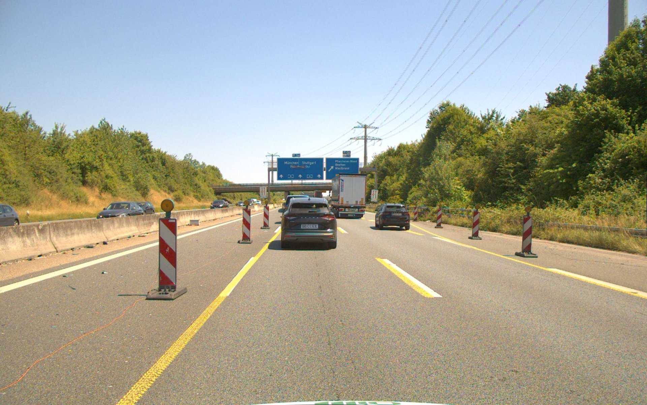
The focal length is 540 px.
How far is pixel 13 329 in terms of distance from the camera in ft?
20.7

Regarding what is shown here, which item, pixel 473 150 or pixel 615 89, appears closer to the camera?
pixel 615 89

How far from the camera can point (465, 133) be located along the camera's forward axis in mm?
67692

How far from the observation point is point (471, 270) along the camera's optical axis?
12.6m

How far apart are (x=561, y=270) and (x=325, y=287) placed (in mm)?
6430

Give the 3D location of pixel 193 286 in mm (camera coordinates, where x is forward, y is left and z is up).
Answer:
(9657, 2404, -1473)

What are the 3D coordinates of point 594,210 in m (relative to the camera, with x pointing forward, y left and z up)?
(25.61, -12.52, -0.49)

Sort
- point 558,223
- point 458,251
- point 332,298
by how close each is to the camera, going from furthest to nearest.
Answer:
point 558,223, point 458,251, point 332,298

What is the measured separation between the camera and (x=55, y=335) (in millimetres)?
6079

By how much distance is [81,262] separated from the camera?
1300 cm

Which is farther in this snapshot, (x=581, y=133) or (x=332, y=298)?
(x=581, y=133)

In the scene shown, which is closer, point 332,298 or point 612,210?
point 332,298

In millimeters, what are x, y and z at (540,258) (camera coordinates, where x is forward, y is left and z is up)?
(15834, -6152, -1642)

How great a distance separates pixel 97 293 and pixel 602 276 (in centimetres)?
1031

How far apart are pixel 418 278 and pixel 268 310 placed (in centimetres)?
433

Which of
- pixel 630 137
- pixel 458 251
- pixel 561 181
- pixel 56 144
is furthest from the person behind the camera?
pixel 56 144

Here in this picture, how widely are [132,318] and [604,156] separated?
92.9ft

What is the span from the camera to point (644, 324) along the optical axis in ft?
23.3

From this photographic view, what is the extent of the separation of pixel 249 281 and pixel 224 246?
26.5 feet

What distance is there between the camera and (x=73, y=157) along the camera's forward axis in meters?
77.0

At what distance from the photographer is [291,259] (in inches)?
569

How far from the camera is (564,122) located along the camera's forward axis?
131 feet

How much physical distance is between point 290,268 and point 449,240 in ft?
39.4
